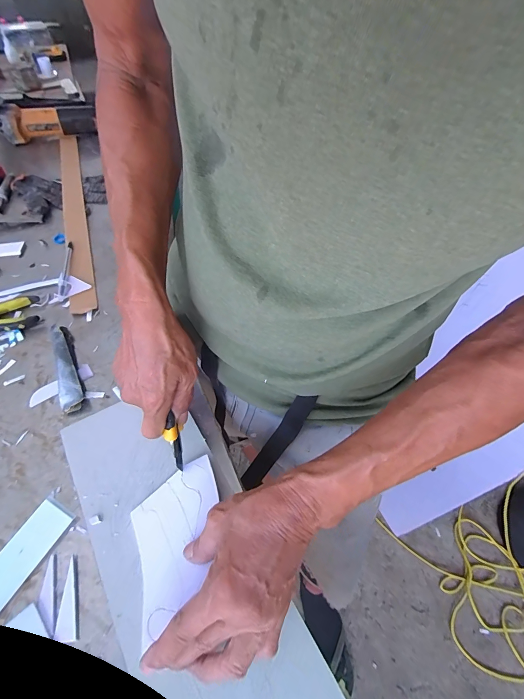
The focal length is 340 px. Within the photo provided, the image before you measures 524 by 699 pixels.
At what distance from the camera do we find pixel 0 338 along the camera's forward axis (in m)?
0.469

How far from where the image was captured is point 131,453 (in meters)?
0.372

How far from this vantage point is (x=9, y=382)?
432 millimetres

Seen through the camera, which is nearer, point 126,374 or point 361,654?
point 126,374

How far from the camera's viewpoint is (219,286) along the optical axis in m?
0.272

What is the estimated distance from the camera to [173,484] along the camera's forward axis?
348mm

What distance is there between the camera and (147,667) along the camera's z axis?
24.1 centimetres

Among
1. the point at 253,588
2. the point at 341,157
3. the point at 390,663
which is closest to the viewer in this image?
the point at 341,157

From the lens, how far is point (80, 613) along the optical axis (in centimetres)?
29.4

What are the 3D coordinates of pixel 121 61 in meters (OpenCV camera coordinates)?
(-0.121, -0.247, 0.288)

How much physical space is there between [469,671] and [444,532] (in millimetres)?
308

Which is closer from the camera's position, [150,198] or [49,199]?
[150,198]

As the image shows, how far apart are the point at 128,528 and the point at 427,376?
0.314 metres

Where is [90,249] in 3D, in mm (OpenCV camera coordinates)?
(-301, -175, 587)

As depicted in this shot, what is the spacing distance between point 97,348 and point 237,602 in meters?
0.361

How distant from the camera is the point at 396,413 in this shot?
0.262 m

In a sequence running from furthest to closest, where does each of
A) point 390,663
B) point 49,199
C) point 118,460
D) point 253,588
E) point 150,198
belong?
point 390,663, point 49,199, point 118,460, point 150,198, point 253,588

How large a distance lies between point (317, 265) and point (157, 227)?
0.579ft

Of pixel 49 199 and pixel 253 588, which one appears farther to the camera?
pixel 49 199

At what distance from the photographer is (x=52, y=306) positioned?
1.682ft

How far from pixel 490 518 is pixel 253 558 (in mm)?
1131

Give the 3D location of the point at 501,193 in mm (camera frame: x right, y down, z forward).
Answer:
(106, -69, 149)

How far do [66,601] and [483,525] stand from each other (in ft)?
3.847
